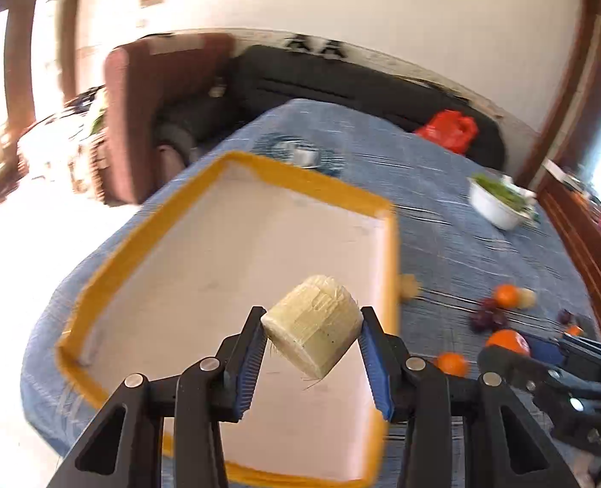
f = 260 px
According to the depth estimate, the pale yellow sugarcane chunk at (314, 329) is 9.5 cm from the camera.
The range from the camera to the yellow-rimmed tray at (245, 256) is 26.4 cm.
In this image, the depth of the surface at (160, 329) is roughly 18.8 cm.
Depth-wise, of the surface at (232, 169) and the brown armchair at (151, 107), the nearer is the surface at (232, 169).
